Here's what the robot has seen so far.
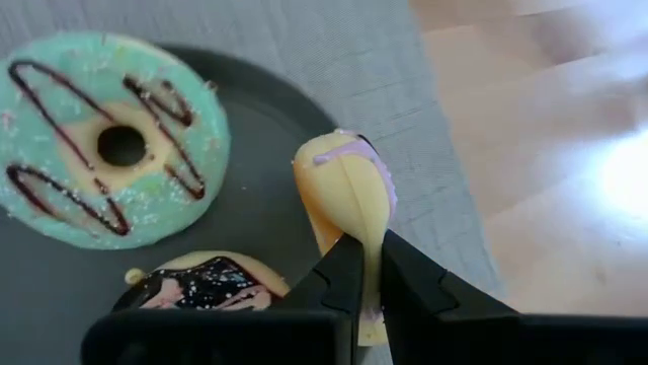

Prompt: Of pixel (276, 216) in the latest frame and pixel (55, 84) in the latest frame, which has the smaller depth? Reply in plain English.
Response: In the depth comparison of pixel (276, 216) in the latest frame and pixel (55, 84) in the latest frame, the closer one is pixel (55, 84) in the latest frame.

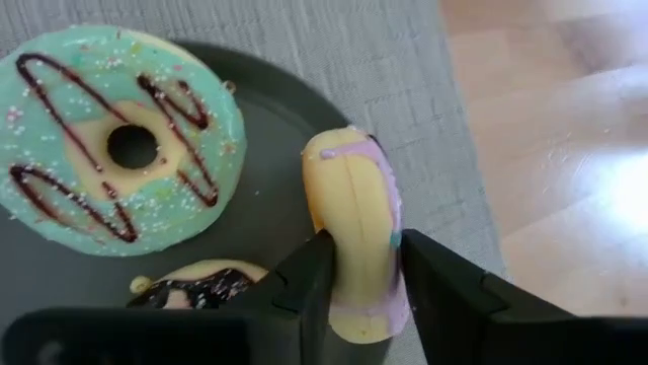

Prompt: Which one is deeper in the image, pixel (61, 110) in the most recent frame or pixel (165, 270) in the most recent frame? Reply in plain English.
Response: Comparing pixel (61, 110) in the most recent frame and pixel (165, 270) in the most recent frame, the more distant object is pixel (165, 270) in the most recent frame.

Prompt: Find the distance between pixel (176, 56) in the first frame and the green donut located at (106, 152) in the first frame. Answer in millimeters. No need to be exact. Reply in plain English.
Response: The vector from pixel (176, 56) in the first frame to the green donut located at (106, 152) in the first frame has a length of 52 millimetres.

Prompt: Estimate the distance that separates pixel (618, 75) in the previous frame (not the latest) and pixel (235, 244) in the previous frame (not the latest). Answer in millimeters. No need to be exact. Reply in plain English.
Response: From pixel (618, 75) in the previous frame (not the latest) to pixel (235, 244) in the previous frame (not the latest) it is 387 millimetres.

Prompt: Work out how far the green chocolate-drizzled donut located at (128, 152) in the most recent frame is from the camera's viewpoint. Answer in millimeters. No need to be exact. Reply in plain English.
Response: The green chocolate-drizzled donut located at (128, 152) in the most recent frame sits 123 millimetres from the camera.

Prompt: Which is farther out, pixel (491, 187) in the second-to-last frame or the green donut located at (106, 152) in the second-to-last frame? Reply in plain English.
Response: In terms of distance to the camera, between pixel (491, 187) in the second-to-last frame and the green donut located at (106, 152) in the second-to-last frame the larger belongs to pixel (491, 187) in the second-to-last frame.

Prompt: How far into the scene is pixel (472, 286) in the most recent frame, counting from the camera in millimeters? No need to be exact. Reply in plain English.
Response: Pixel (472, 286) in the most recent frame appears at a camera distance of 65 millimetres.

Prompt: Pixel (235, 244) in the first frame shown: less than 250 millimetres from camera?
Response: yes

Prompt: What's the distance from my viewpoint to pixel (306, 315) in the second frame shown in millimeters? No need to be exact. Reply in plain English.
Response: Measured from the camera, pixel (306, 315) in the second frame shown is 63 millimetres away.

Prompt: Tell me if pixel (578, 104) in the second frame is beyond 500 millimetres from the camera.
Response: no

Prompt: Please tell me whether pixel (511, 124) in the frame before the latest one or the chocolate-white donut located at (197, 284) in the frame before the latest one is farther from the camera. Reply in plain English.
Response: Of pixel (511, 124) in the frame before the latest one and the chocolate-white donut located at (197, 284) in the frame before the latest one, the one with the larger depth is pixel (511, 124) in the frame before the latest one.

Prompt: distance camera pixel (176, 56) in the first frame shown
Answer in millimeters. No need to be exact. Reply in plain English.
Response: Pixel (176, 56) in the first frame shown lies at roughly 146 millimetres from the camera.

